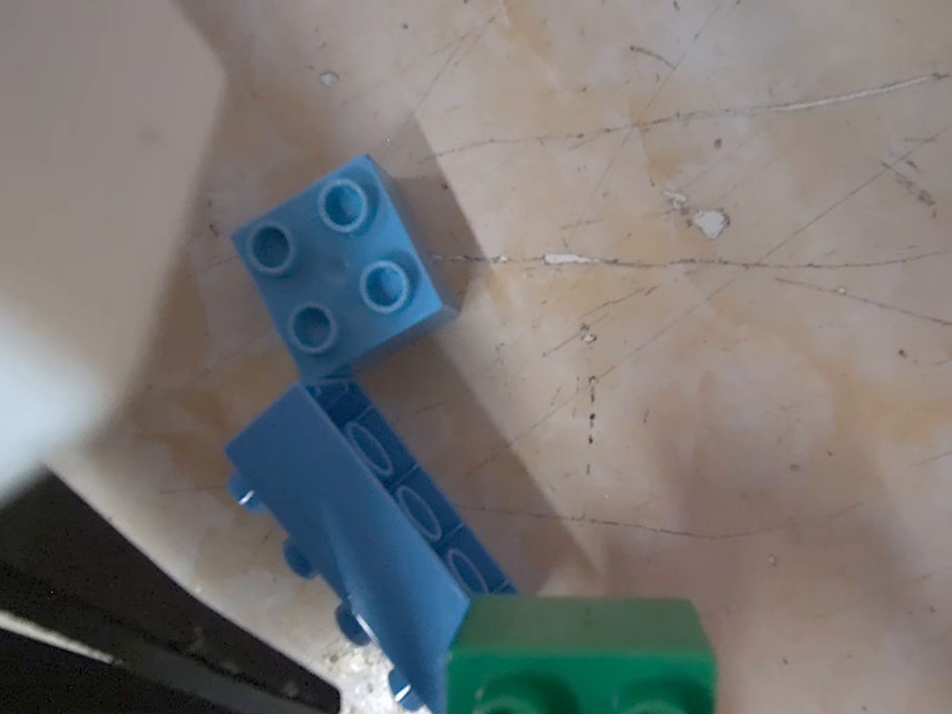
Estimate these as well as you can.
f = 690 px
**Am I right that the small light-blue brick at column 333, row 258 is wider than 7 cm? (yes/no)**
No.

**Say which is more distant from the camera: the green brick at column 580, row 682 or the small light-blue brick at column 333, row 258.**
small light-blue brick

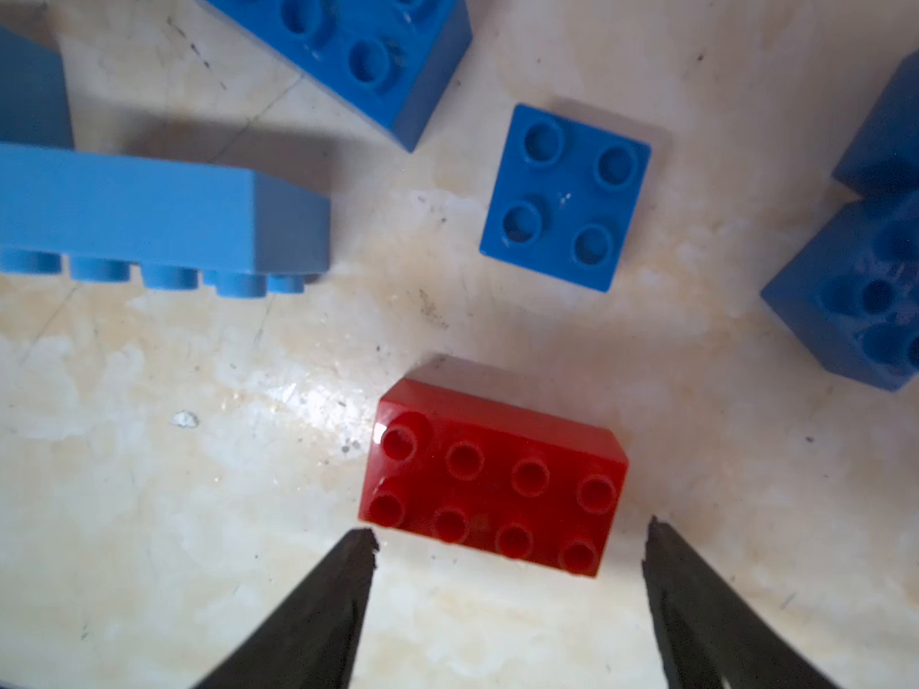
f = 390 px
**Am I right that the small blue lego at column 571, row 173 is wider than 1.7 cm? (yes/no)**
Yes.

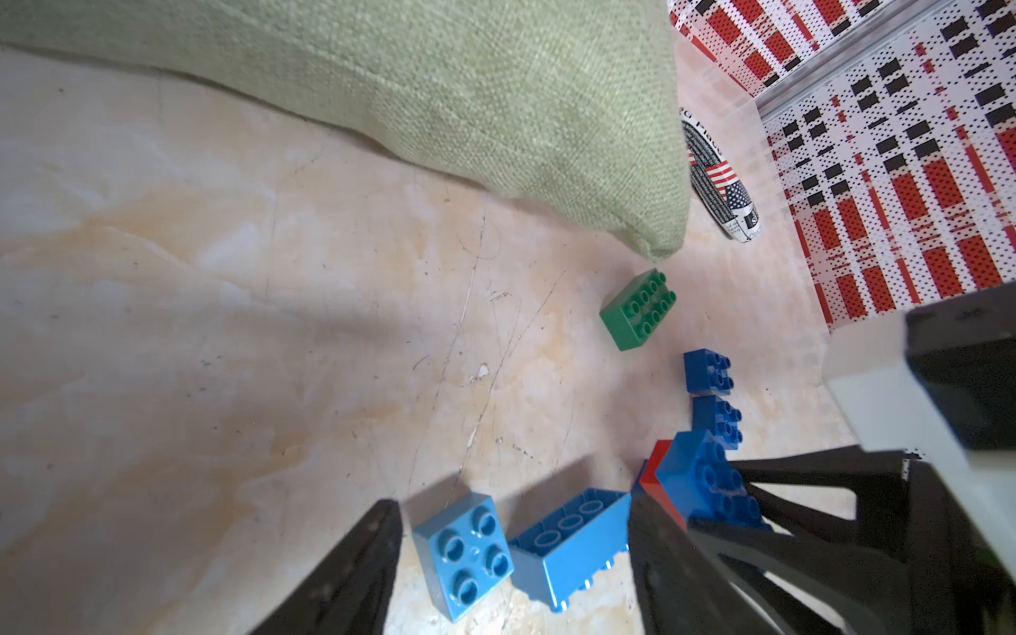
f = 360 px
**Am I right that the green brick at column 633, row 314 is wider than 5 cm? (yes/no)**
No.

